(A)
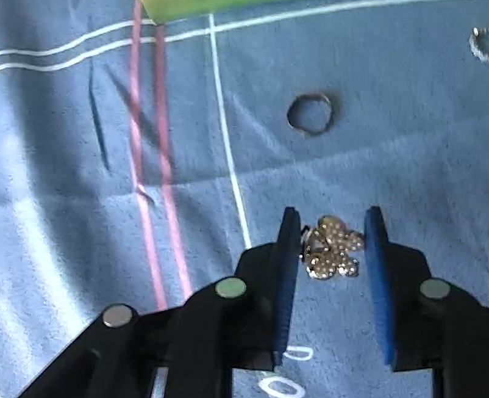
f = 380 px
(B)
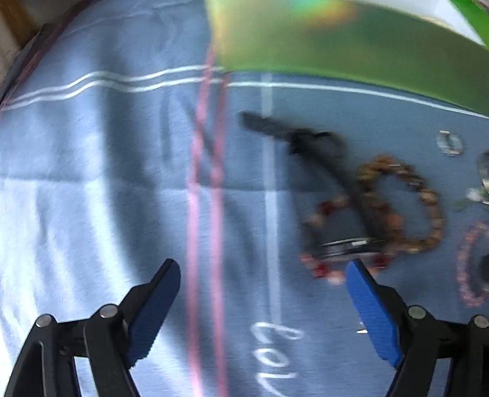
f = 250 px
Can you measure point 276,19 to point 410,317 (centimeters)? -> approximately 16.2 centimeters
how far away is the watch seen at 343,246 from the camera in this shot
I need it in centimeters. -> approximately 12.3 centimeters
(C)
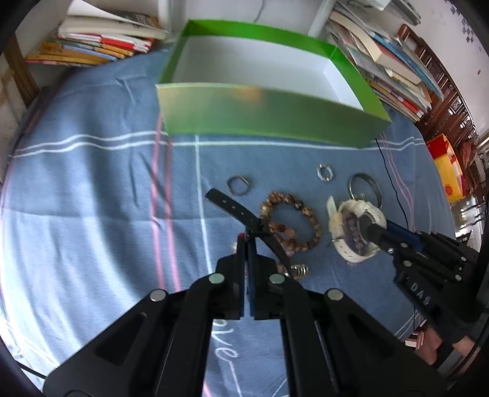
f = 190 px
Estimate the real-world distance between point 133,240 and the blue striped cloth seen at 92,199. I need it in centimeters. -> approximately 6.6 centimeters
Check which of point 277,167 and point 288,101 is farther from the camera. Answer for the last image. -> point 277,167
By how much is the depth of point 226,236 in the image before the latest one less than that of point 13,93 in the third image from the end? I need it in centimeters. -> 6.2 centimeters
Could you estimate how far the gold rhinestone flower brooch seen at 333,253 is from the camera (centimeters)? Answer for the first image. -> approximately 12.2 centimeters
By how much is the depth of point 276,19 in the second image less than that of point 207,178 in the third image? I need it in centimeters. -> 6.1 centimeters
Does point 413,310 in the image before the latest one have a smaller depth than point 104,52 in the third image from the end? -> yes
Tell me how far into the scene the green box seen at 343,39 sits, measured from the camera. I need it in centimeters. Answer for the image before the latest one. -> approximately 12.6 centimeters
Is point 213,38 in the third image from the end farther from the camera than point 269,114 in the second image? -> yes
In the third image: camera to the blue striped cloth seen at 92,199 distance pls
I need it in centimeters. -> approximately 14.6 centimeters
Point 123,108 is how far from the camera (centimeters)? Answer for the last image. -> approximately 19.3 centimeters
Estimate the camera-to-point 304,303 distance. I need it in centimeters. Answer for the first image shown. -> approximately 14.9 centimeters
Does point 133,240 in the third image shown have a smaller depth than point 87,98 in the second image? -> yes
